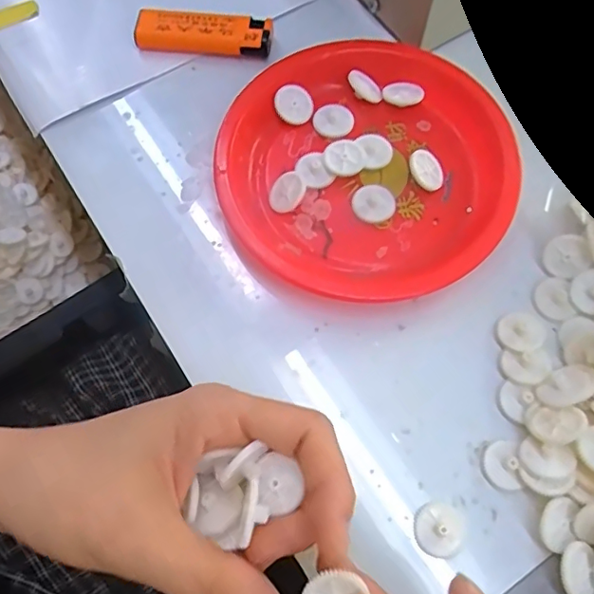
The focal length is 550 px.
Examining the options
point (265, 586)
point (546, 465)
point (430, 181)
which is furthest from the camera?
point (430, 181)

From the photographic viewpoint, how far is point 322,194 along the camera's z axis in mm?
293

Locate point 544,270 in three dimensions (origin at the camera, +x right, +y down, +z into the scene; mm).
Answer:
(123, -13, 273)

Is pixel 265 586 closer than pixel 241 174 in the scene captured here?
Yes

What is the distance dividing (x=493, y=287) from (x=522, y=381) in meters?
0.05

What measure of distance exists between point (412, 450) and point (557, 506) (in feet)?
0.20

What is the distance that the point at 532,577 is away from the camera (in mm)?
229

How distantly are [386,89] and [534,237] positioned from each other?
116 mm

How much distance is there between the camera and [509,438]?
9.70 inches

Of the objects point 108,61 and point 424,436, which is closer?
point 424,436

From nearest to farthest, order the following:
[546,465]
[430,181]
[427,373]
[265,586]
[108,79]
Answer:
[265,586]
[546,465]
[427,373]
[430,181]
[108,79]

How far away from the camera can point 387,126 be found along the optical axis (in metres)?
0.31

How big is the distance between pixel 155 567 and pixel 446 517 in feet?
0.41

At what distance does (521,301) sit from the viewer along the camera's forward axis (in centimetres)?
27.0

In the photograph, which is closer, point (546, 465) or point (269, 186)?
point (546, 465)

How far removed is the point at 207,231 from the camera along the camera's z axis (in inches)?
11.35

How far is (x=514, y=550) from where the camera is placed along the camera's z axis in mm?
233

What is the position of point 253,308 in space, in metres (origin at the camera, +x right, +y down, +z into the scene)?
(-0.021, 0.006, 0.272)

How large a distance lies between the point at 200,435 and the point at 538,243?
0.19 metres

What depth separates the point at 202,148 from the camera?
1.008 feet

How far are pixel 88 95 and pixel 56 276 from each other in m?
0.19

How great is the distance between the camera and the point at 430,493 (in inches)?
9.47

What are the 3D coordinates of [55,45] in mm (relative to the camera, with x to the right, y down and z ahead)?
(-146, -153, 333)
